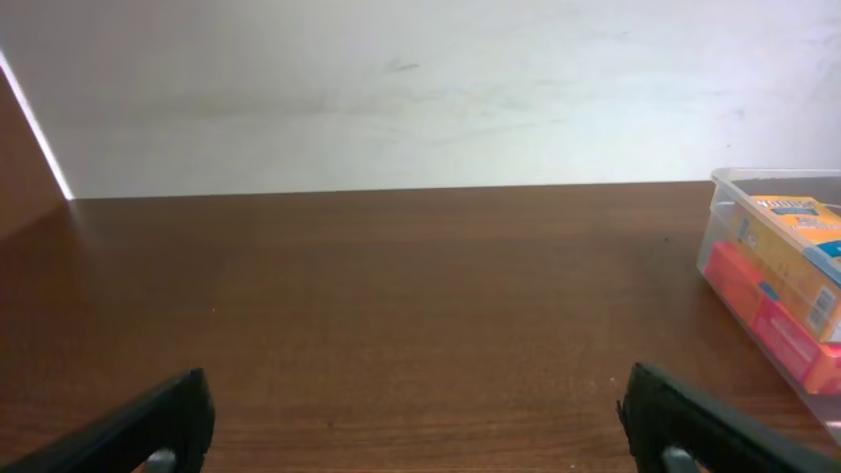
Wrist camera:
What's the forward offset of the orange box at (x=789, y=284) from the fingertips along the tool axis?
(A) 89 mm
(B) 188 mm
B
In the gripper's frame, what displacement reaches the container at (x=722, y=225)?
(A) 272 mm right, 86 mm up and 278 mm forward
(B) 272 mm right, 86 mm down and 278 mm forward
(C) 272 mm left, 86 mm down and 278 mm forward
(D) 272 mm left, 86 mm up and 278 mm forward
B
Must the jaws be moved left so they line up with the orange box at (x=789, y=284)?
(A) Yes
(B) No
B
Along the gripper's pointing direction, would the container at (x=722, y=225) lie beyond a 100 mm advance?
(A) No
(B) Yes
B
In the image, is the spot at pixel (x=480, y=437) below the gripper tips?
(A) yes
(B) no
A
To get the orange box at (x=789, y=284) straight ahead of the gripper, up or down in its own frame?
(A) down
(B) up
A
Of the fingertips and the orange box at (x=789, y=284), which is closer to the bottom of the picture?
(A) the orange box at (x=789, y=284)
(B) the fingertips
B
